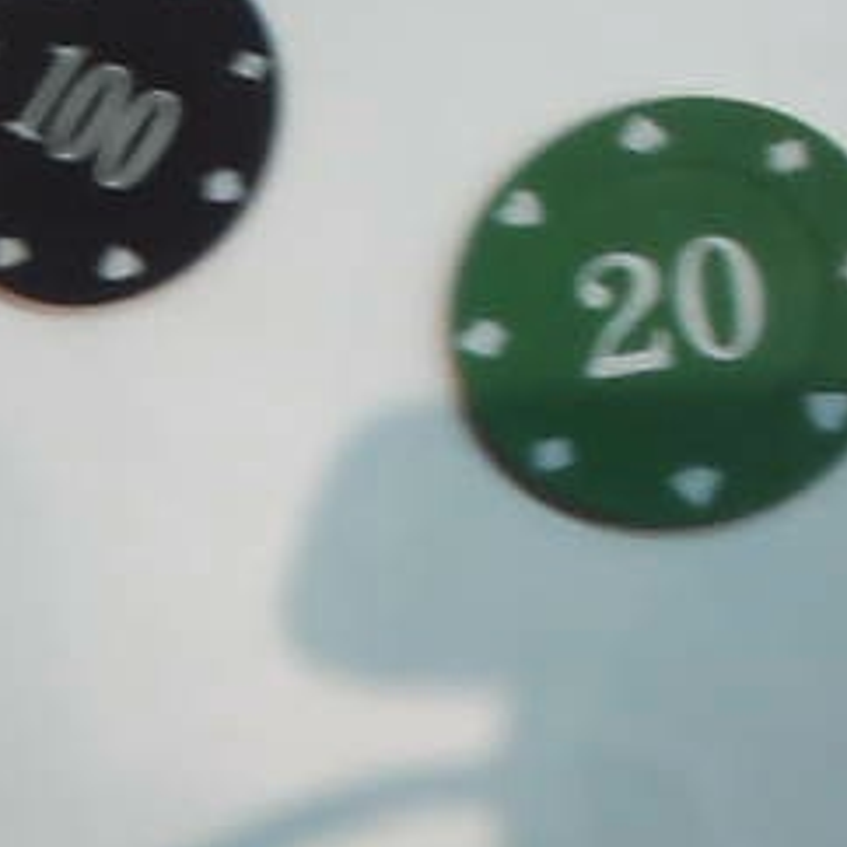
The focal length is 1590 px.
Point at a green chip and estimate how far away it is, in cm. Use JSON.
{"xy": [680, 306], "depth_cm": 14.0}
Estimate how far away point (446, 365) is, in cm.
14.6
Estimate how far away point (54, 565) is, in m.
0.153
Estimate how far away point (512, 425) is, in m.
0.142
